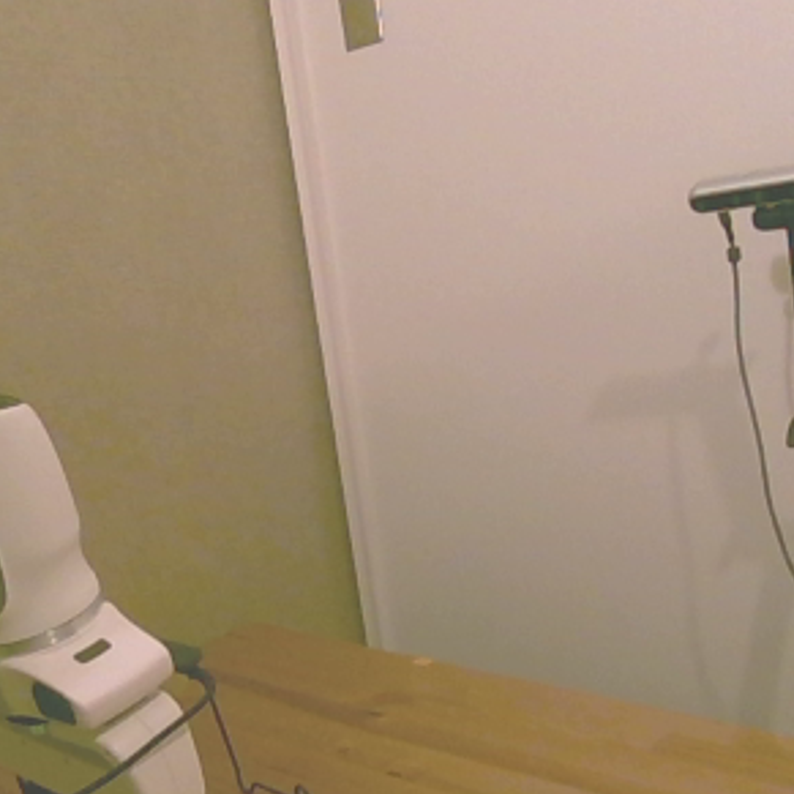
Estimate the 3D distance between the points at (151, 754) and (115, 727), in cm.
2.5
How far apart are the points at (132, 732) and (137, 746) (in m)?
0.008
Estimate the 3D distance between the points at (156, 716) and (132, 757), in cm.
2.7
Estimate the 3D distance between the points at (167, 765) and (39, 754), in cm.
11.2
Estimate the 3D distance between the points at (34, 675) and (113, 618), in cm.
5.9
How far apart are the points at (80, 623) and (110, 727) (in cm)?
6.4
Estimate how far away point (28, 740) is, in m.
0.659
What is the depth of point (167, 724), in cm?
59.8
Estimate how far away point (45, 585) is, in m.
0.590
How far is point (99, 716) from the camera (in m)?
0.571
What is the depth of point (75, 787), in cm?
64.4
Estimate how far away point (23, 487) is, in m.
0.570
